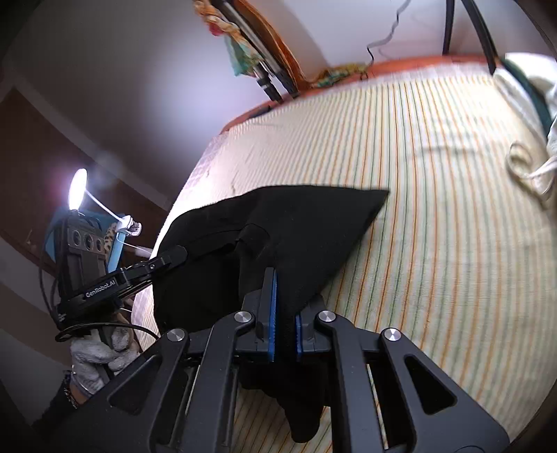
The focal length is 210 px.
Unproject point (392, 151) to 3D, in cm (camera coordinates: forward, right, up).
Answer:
(20.1, 12.2, 8.1)

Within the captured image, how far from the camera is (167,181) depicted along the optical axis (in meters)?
1.396

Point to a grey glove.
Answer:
(93, 352)

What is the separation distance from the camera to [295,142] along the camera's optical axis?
1.029ft

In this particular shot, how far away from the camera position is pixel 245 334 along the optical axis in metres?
0.075

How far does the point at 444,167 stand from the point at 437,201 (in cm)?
4.1

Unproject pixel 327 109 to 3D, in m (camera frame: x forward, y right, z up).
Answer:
(0.310, 0.078, 0.190)

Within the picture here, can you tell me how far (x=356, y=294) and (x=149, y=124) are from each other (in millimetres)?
1054

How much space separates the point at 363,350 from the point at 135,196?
69.90 inches

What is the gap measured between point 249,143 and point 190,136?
52.7 cm

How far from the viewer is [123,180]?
130.0 cm

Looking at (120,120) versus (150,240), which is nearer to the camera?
(120,120)

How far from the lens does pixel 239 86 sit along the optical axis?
1.606 feet

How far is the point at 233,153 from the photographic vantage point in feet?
1.422

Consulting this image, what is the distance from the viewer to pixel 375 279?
156 mm

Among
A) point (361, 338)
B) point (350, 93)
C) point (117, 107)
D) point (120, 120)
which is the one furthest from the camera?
point (120, 120)

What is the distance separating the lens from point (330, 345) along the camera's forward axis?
68 mm

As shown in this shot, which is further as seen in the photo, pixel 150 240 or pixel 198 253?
pixel 150 240
